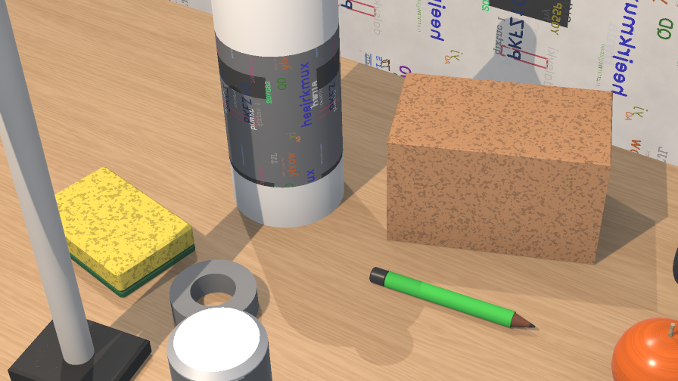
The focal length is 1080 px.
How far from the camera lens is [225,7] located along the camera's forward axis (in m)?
0.722

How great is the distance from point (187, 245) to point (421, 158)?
0.612 feet

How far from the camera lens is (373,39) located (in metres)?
1.278

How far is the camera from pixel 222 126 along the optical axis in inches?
36.78

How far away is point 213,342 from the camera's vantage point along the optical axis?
1.847ft

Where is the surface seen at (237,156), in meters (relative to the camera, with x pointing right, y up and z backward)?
(-0.076, 0.025, -0.808)

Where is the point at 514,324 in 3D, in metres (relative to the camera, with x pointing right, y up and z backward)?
(0.120, -0.092, -0.739)

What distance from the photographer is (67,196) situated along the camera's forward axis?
0.827m

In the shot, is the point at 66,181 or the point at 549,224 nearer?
the point at 549,224

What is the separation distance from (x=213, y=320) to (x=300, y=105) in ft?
0.754

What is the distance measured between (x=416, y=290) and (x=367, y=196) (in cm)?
11.9

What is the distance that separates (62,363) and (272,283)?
15.9 cm

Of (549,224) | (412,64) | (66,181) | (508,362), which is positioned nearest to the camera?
(508,362)

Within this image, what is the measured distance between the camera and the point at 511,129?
30.08 inches

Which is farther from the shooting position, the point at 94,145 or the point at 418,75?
the point at 94,145

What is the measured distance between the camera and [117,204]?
0.819 m

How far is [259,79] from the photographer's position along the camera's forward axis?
0.746 metres

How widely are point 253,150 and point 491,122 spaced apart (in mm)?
173

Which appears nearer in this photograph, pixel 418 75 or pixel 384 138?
pixel 418 75

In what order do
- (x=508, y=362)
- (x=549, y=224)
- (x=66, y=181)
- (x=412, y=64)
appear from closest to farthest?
(x=508, y=362), (x=549, y=224), (x=66, y=181), (x=412, y=64)

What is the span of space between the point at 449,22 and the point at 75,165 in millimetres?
485

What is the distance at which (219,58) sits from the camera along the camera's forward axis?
767 mm

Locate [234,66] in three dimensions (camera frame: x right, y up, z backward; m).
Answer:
(-0.072, 0.086, -0.749)
